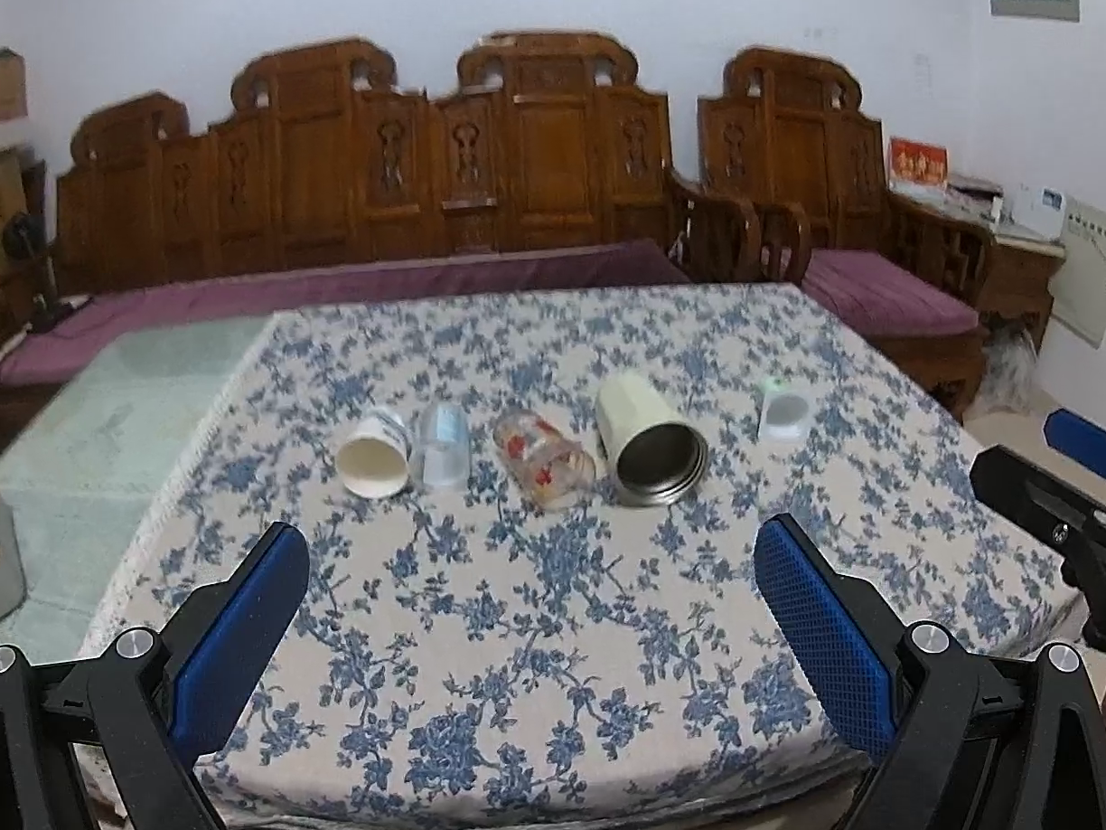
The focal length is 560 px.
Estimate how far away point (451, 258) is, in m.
1.529
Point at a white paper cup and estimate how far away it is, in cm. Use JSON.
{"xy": [370, 464], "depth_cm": 50.8}
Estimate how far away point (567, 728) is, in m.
0.309
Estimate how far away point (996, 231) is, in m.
1.179
